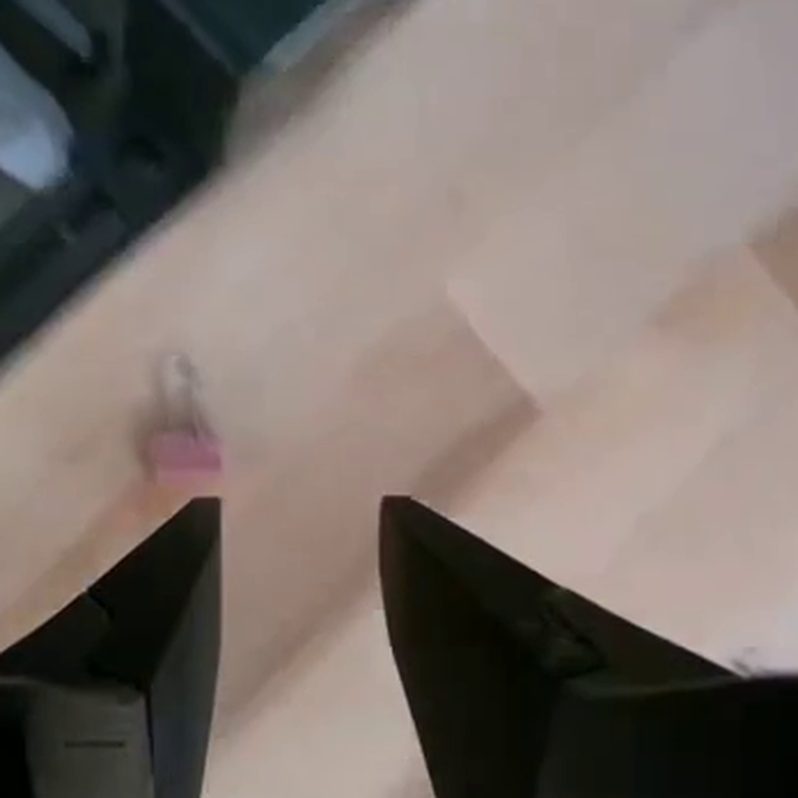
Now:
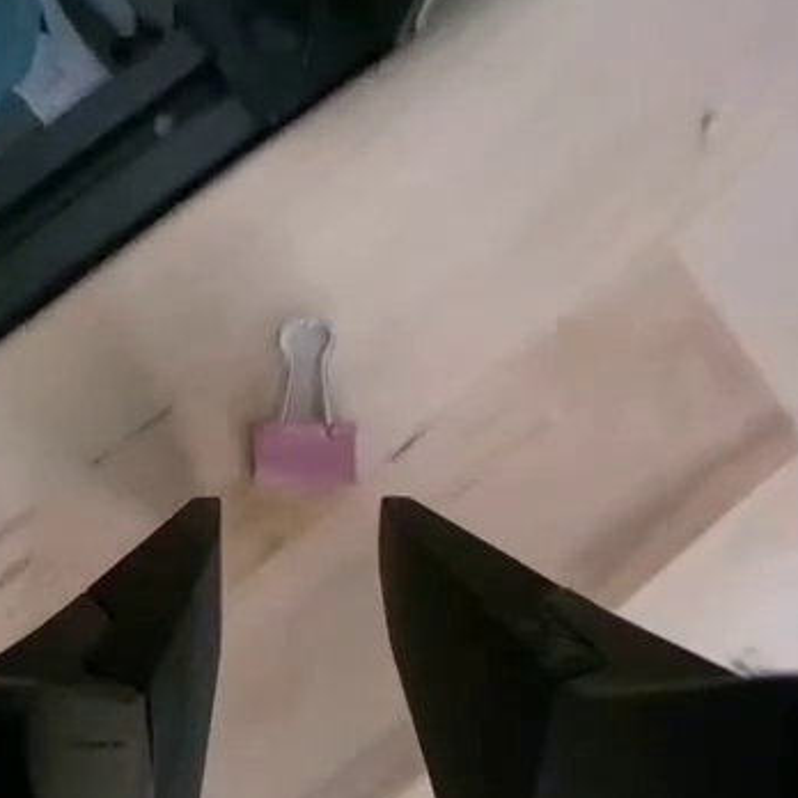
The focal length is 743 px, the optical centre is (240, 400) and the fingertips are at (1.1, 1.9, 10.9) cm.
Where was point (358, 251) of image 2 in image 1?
[214, 310]
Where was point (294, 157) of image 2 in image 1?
[161, 247]
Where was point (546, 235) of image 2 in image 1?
[352, 286]
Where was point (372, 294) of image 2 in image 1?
[226, 340]
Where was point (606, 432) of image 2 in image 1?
[402, 420]
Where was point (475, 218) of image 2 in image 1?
[299, 279]
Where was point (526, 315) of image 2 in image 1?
[340, 345]
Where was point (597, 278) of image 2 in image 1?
[389, 314]
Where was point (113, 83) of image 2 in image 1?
[26, 210]
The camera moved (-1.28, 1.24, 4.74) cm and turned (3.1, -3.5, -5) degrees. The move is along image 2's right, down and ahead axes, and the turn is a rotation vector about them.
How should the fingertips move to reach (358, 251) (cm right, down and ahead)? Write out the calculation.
In image 1: (214, 310)
Lens distortion: small
Without the rotation = (214, 310) rotated by (-3.1, 3.5, 5) degrees = (266, 351)
Shift in y = 351 − 251 = 100 px
Pixels from centre = 351 − 400 = -49 px
Depth = (focal length × move down − pixels from centre × move ahead) / shift = (743 × 1.24 − (-49) × 4.74) / 100 = (921.32 − (-232.26)) / 100 = 1153.58 / 100 = 11.5 cm
Right of the camera = (x − centre x) × depth / focal length = (358 − 240) × 11.5 / 743 = 1.8 cm
Down from the camera = (y − centre y) × depth / focal length = (251 − 400) × 11.5 / 743 = -2.3 cm
Offset = (right, down, depth) − fingertips = (1.8, -2.3, 11.5) − (1.1, 1.9, 10.9) = (0.7, -4.2, 0.6) cm
Is that point where the fingertips would close? no
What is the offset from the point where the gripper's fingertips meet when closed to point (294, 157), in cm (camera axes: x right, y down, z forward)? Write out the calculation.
In image 1: (161, 247)
Lens distortion: small
Without the rotation = (161, 247) rotated by (-3.1, 3.5, 5) degrees = (219, 285)
Shift in y = 285 − 157 = 128 px
Pixels from centre = 285 − 400 = -115 px
Depth = (focal length × move down − pixels from centre × move ahead) / shift = (743 × 1.24 − (-115) × 4.74) / 128 = (921.32 − (-545.1)) / 128 = 1466.42 / 128 = 11.5 cm
Right of the camera = (x − centre x) × depth / focal length = (294 − 240) × 11.5 / 743 = 0.8 cm
Down from the camera = (y − centre y) × depth / focal length = (157 − 400) × 11.5 / 743 = -3.8 cm
Offset = (right, down, depth) − fingertips = (0.8, -3.8, 11.5) − (1.1, 1.9, 10.9) = (-0.3, -5.7, 0.6) cm
Is that point where the fingertips would close? no
